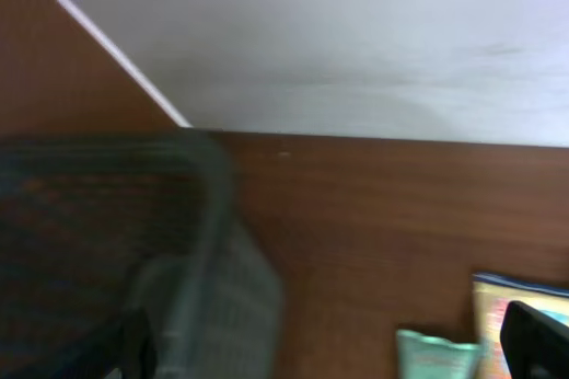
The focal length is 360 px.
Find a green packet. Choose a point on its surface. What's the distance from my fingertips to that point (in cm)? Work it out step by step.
Where the fingertips would meet: pixel (326, 323), depth ≈ 9.5 cm
Green packet: pixel (439, 360), depth ≈ 39.5 cm
Forward = object depth − fingertip depth = 39.5 − 9.5 = 30.0 cm
Right of the fingertips ≈ 12.3 cm
Down from the fingertips ≈ 14.8 cm
Total distance = √(forward² + right² + down²) = √(30.0² + 12.3² + 14.8²) = 35.6 cm
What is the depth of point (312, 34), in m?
0.440
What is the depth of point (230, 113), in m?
0.624
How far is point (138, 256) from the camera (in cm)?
50.7
